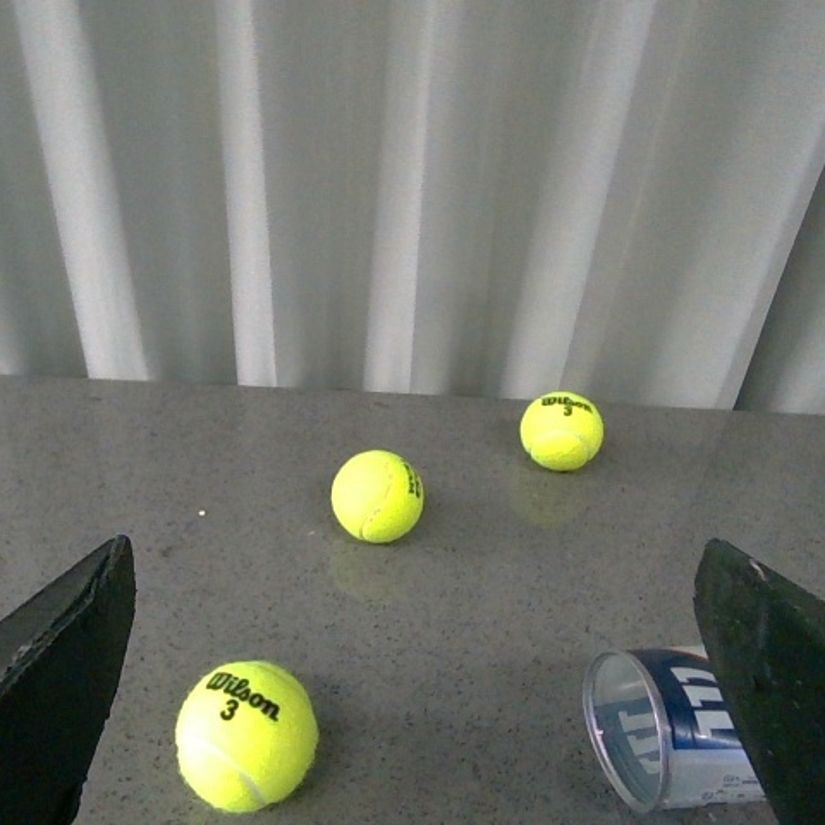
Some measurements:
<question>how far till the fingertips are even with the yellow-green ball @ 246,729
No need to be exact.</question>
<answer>5 in</answer>
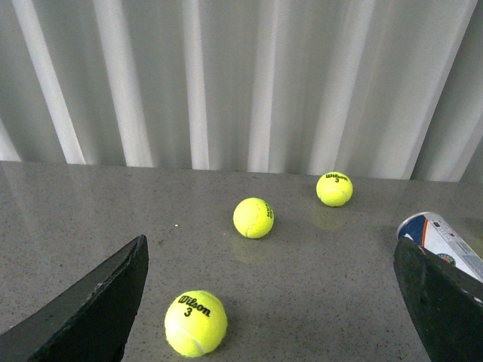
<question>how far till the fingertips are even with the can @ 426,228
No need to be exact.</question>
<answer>9 in</answer>
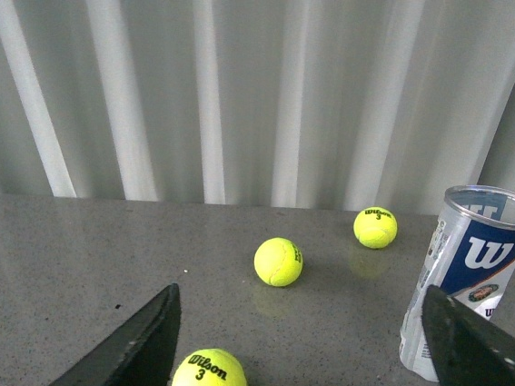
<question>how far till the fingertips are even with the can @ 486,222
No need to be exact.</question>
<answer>7 in</answer>
